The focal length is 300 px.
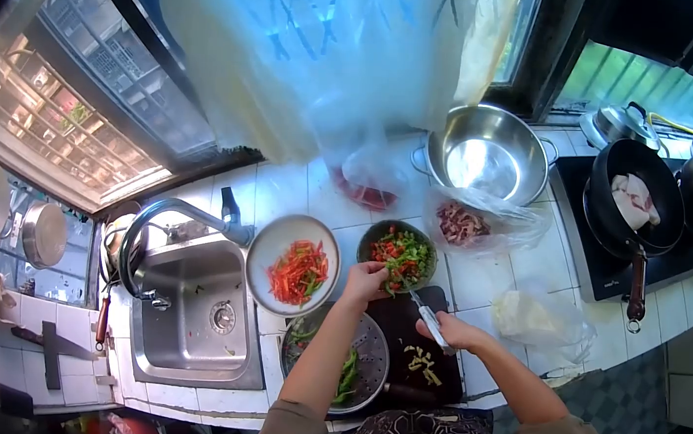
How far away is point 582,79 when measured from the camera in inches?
25.72

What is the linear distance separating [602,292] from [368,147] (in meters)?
0.60

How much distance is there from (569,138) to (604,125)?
0.12 meters

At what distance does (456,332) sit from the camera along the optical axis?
44.5 cm

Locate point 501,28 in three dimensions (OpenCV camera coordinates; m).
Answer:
(0.264, -0.363, 0.428)

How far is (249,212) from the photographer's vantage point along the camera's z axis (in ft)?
2.62

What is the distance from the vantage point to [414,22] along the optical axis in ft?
1.41

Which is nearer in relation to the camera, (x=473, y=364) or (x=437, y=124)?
(x=473, y=364)

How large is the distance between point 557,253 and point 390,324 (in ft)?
1.41

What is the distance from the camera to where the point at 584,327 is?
0.34 metres

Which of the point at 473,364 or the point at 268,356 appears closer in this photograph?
the point at 473,364

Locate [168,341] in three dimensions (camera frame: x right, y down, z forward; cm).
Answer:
(-63.8, 39.8, 85.7)

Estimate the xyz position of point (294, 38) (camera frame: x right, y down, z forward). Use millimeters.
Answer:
(-98, -299, 442)

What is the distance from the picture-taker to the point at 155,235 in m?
0.84

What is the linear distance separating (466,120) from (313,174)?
0.40 meters

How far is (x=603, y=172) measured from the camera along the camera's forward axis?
45.2cm

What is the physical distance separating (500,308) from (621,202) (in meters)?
0.39

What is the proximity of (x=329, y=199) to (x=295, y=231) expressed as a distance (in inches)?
4.96

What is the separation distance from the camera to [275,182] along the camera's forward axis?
2.660 feet

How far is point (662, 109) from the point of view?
0.59 meters
